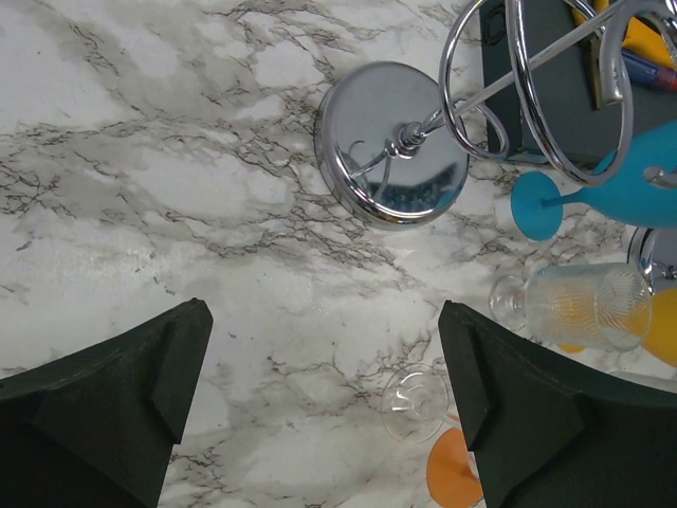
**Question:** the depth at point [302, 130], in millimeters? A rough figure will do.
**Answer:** ~340 millimeters

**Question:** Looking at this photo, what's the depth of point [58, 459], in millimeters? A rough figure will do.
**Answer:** ~73 millimeters

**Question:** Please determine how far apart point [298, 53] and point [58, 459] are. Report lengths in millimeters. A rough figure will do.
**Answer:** ~341 millimeters

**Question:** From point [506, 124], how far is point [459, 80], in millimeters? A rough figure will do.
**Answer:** ~64 millimeters

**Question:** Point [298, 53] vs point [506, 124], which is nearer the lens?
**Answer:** point [298, 53]

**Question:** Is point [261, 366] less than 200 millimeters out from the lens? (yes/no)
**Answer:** no

